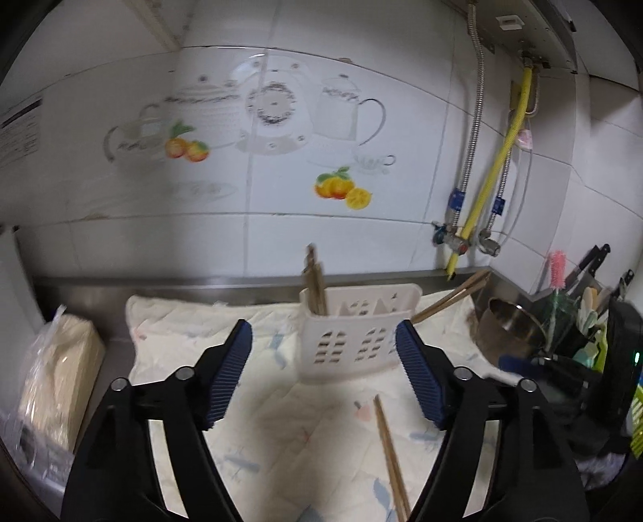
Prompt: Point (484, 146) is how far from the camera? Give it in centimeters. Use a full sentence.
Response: The estimated depth of point (484, 146) from the camera is 42.4cm.

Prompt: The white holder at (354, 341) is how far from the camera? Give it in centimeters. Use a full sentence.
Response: The estimated depth of the white holder at (354, 341) from the camera is 32.6cm.

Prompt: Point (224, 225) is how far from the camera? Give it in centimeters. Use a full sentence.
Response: The estimated depth of point (224, 225) from the camera is 34.8cm.

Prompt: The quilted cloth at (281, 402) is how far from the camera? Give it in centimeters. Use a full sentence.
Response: The estimated depth of the quilted cloth at (281, 402) from the camera is 31.4cm.

